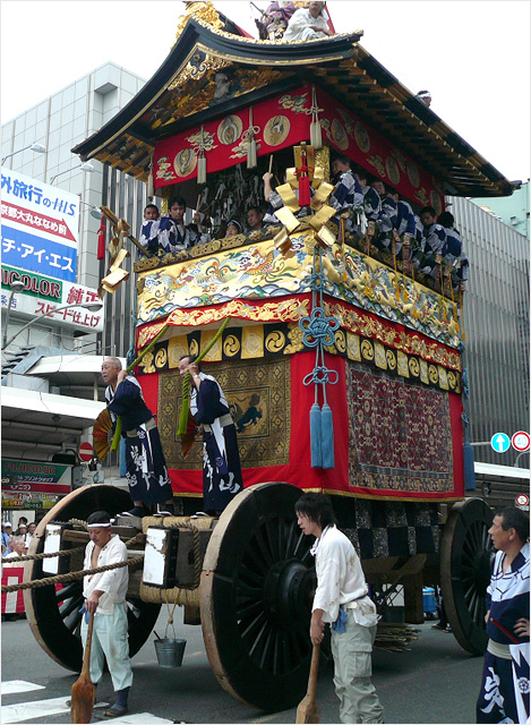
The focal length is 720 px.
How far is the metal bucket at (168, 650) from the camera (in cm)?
645.7
